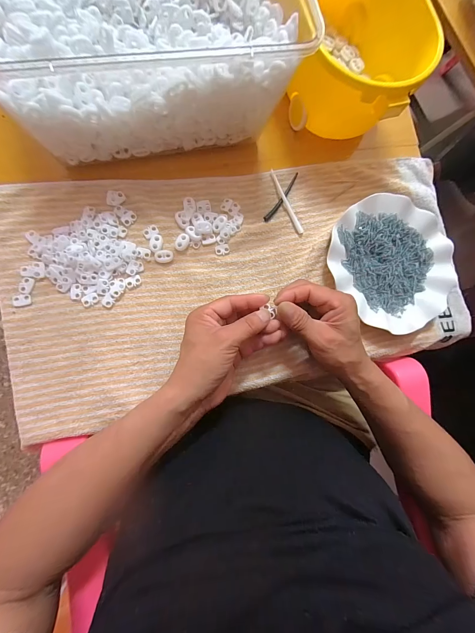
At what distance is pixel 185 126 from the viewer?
29.9cm

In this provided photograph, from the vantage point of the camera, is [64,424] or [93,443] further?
[64,424]

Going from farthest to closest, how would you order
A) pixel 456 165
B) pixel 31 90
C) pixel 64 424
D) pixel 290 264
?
1. pixel 456 165
2. pixel 290 264
3. pixel 64 424
4. pixel 31 90

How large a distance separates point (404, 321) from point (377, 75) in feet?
1.181

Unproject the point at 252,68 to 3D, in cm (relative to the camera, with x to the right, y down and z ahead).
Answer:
(1.4, -23.2, 24.8)

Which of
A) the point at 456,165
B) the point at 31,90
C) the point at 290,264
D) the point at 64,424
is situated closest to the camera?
the point at 31,90

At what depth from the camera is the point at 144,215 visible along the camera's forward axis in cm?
33.1

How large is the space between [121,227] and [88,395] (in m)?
0.201

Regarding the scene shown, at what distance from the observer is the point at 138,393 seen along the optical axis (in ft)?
1.012

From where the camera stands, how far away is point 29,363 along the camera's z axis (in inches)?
11.61

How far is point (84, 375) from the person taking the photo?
301 mm

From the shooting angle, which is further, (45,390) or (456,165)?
(456,165)

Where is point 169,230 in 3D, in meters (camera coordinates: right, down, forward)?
(-0.086, -0.108, 0.335)

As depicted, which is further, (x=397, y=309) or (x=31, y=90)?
(x=397, y=309)

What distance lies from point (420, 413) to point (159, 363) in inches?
12.45

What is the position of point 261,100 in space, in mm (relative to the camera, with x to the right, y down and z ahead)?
(26, -231, 282)

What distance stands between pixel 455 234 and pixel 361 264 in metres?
1.223

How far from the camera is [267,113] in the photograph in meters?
0.307

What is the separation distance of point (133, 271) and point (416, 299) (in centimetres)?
37.5

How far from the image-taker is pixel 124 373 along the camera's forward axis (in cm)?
30.8

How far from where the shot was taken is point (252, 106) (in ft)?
0.953

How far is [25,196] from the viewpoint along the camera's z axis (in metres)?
0.312

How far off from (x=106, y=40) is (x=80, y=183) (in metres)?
0.144
